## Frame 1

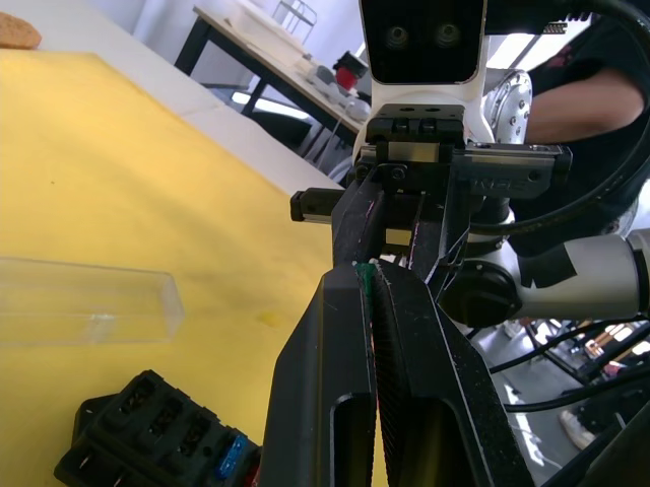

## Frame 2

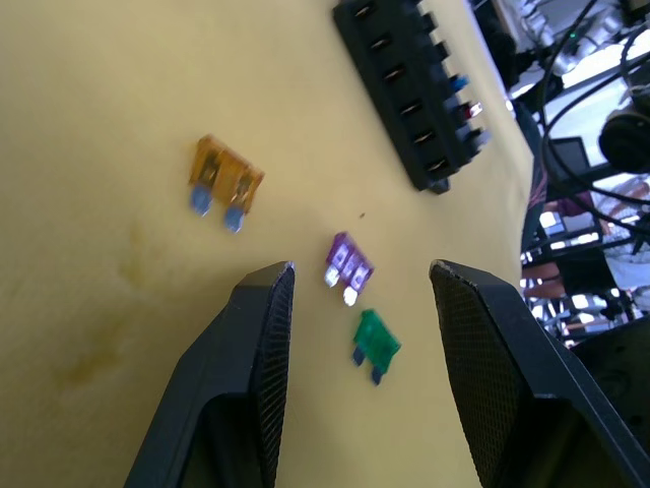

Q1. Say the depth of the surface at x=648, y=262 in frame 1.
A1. 30.7cm.

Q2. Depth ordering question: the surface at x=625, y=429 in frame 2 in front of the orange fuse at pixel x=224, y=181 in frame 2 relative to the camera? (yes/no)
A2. Yes

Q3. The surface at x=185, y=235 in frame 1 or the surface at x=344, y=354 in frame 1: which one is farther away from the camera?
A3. The surface at x=185, y=235 in frame 1 is deeper.

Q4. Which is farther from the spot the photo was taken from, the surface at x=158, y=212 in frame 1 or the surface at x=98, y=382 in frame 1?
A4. The surface at x=158, y=212 in frame 1 is further away.

